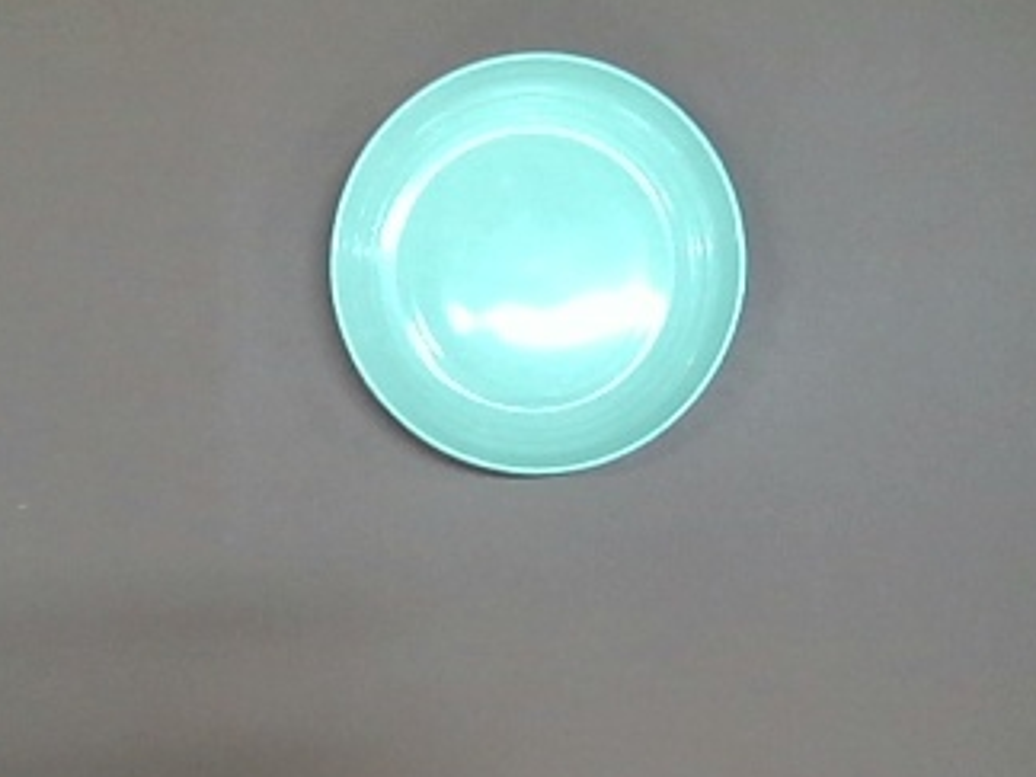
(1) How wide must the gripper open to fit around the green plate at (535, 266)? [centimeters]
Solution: 19.7
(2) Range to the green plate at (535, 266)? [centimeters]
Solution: 60.4
